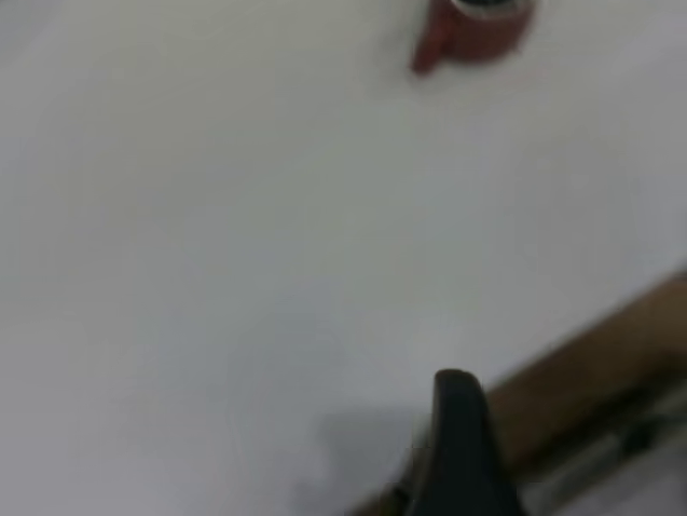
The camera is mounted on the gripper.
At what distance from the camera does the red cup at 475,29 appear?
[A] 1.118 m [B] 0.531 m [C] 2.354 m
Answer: B
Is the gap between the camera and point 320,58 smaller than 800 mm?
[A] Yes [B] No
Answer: A
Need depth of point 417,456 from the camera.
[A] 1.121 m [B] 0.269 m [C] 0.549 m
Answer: C
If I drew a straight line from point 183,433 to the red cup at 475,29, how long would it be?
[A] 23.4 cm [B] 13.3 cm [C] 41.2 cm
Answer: C
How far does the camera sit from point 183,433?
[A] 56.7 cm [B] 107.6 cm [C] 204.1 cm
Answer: A
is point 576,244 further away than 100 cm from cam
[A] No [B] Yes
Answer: A
